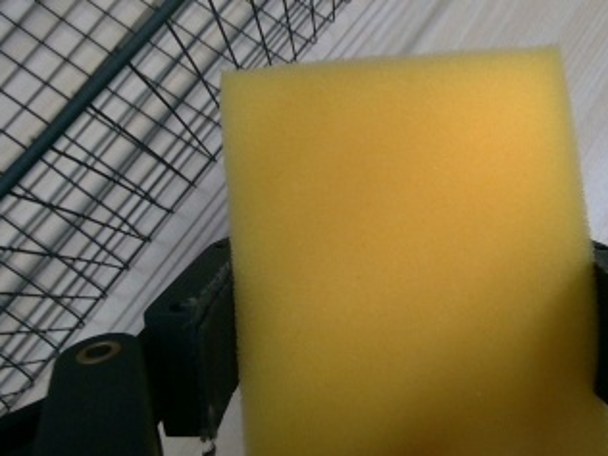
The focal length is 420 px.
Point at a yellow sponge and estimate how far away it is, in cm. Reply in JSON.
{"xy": [410, 254], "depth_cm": 8.0}
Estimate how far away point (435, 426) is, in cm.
7.9
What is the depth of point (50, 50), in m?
0.174
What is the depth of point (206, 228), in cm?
16.7
